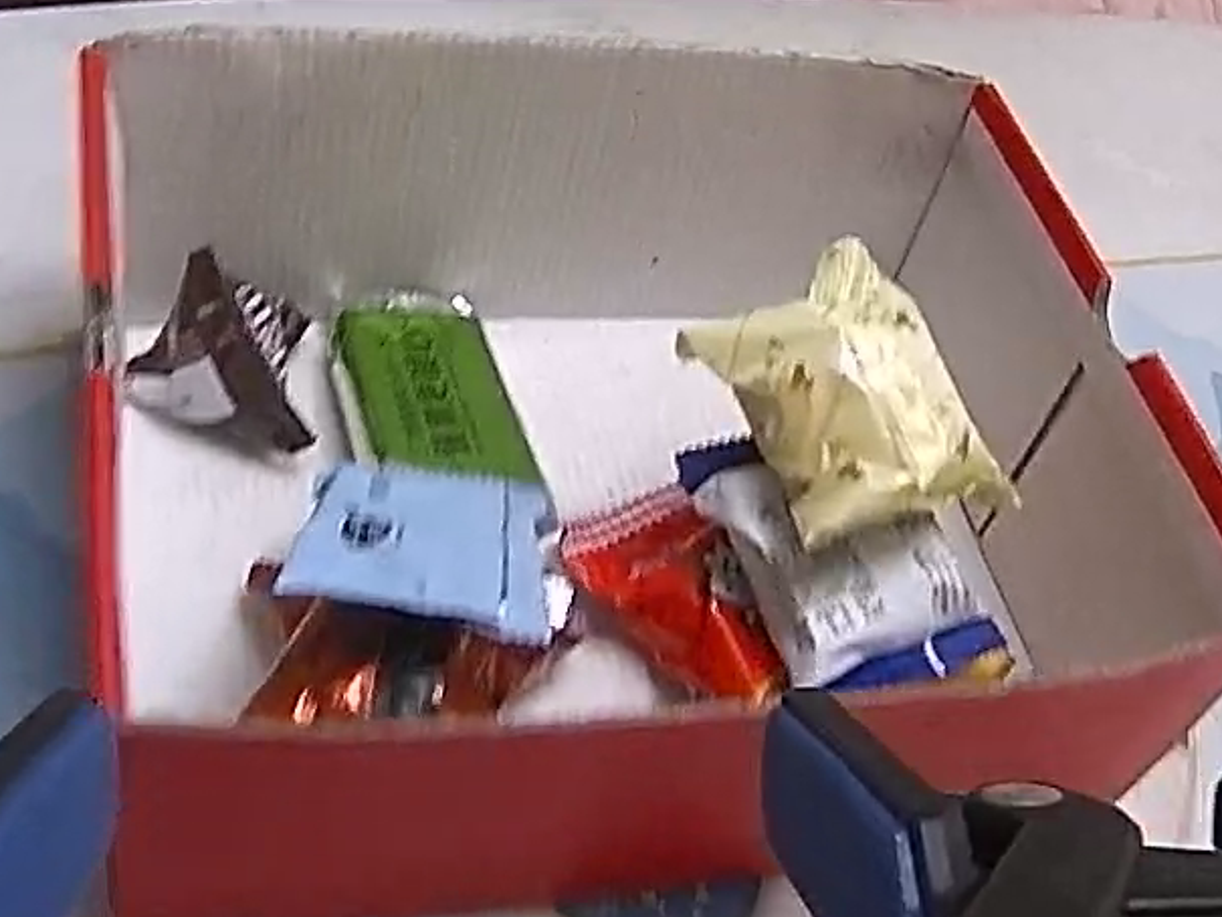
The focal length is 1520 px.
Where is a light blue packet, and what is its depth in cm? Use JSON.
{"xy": [421, 550], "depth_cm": 33.9}
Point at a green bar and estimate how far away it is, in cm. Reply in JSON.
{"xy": [431, 398], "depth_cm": 43.8}
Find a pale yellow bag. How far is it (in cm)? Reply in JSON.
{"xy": [855, 398], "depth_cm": 36.4}
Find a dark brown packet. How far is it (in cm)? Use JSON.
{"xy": [219, 368], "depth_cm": 43.2}
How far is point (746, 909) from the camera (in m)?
0.370
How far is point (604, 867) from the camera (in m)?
0.347
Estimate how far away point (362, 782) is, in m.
0.285
